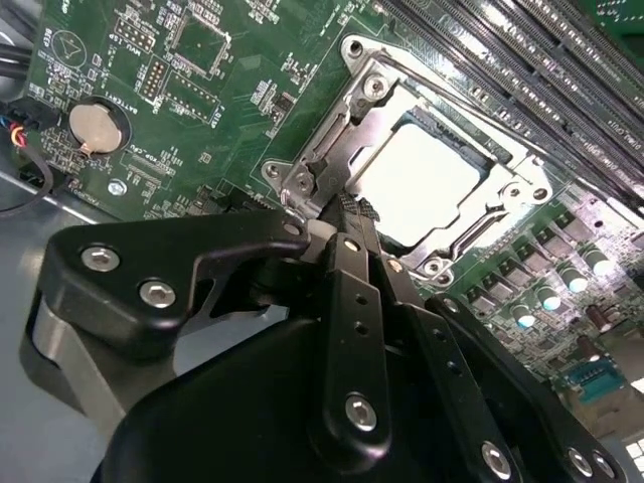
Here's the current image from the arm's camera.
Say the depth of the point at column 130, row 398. The range from the camera to the point at column 130, row 398 is 6.2 cm.
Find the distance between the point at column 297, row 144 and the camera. Along the camera's viewing axis, the point at column 297, row 144 is 15.7 cm out.
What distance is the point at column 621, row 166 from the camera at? Looking through the camera, the point at column 621, row 166 is about 15.1 cm away.
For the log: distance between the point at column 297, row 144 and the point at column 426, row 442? The estimated distance from the point at column 426, row 442 to the point at column 297, row 144 is 11.7 cm.
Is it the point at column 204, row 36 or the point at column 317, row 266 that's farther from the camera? In terms of distance to the camera, between the point at column 204, row 36 and the point at column 317, row 266 the larger belongs to the point at column 204, row 36.
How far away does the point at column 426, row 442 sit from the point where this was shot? The depth at the point at column 426, row 442 is 7.1 cm.
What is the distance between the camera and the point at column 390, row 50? The point at column 390, row 50 lies at roughly 13.4 cm from the camera.
